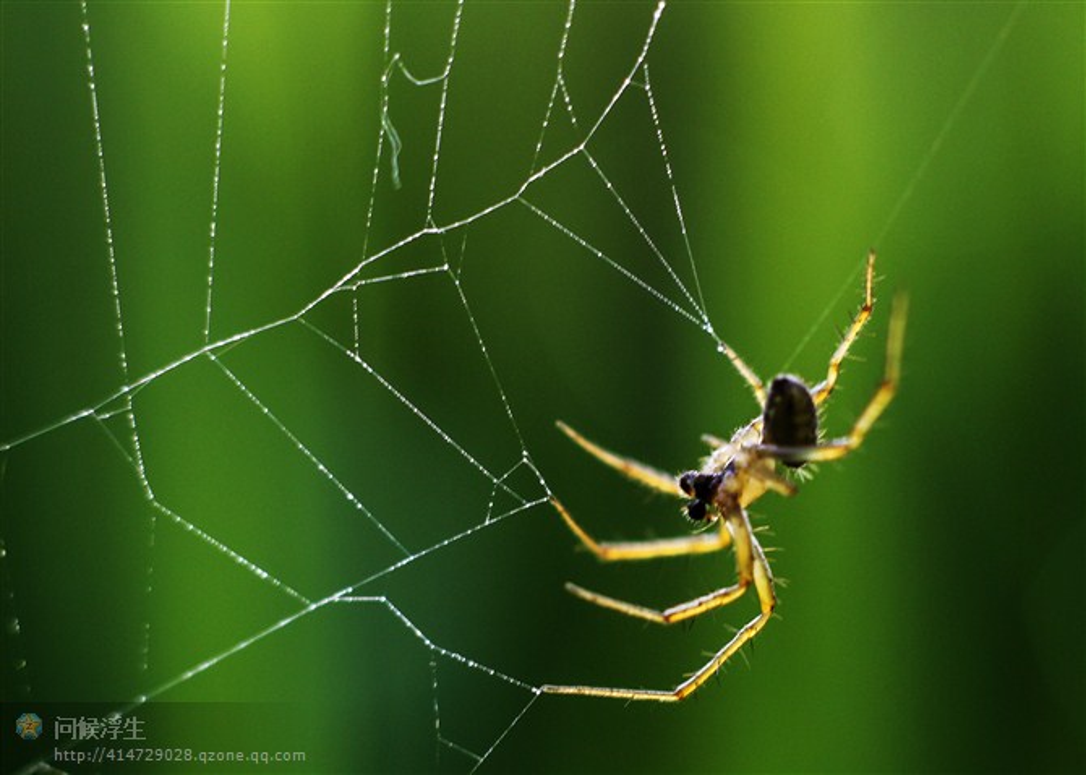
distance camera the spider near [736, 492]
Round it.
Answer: 7cm.
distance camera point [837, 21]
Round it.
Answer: 7cm.
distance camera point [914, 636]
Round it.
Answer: 8cm.
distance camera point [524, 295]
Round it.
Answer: 7cm.
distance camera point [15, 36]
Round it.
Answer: 6cm.
